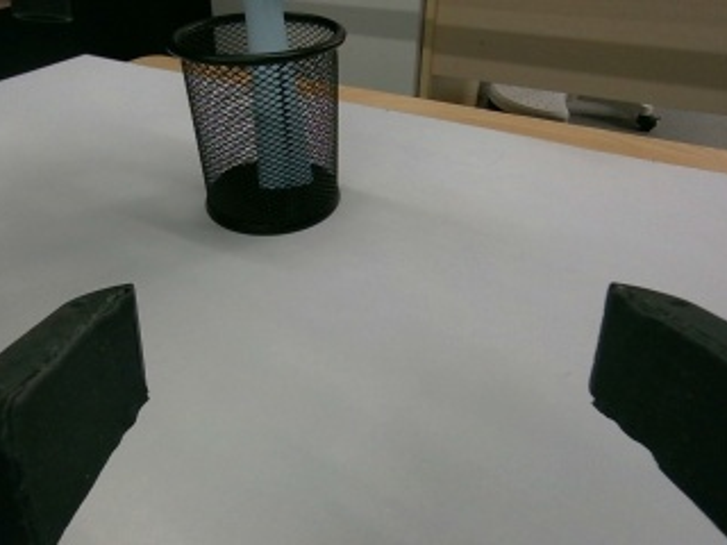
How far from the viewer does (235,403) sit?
18.8 cm

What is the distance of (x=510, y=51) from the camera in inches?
52.87

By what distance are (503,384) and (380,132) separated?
25.2 cm

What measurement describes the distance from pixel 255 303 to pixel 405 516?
0.388ft

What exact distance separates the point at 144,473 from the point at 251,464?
3.7cm

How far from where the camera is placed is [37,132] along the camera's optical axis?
38.7cm

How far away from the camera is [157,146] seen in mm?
369

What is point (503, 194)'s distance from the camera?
319 mm

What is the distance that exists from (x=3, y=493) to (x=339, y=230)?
0.768ft

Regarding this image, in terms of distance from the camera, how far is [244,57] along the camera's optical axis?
0.711 feet

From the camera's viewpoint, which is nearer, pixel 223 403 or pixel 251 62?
pixel 223 403

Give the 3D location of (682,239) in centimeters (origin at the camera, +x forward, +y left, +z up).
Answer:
(28.3, -17.3, 1.8)

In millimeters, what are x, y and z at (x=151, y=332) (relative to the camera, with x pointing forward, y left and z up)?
(215, 96, -27)

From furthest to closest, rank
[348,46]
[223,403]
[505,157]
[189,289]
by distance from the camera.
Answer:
[348,46]
[505,157]
[189,289]
[223,403]

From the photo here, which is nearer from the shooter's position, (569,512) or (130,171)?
(569,512)

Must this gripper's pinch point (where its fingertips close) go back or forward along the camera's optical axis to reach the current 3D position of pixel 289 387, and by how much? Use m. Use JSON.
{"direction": "forward", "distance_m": 0.082}

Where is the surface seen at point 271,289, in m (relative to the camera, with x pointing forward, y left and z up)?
(0.241, 0.046, -0.008)

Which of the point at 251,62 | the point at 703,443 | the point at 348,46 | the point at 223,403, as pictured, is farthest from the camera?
the point at 348,46

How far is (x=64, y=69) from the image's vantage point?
1.713 feet

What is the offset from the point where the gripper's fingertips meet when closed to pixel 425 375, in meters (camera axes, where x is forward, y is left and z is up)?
(0.089, -0.026, -0.033)

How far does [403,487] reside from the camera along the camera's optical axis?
165 millimetres

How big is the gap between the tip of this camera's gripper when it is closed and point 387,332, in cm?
11.0

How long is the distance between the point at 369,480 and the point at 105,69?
0.55m

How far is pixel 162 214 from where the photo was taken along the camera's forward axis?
29.4cm

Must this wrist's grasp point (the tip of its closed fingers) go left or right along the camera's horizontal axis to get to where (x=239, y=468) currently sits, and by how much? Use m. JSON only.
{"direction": "left", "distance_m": 0.042}

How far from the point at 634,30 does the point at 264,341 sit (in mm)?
1325

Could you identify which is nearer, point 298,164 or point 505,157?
point 298,164
